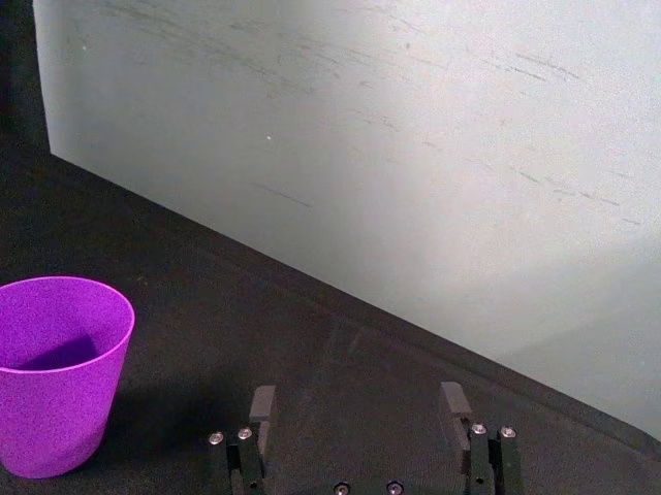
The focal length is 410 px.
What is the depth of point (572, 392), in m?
0.71
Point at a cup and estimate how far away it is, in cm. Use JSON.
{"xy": [58, 371], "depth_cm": 16.0}
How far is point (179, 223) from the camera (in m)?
0.44
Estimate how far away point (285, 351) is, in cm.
33.5
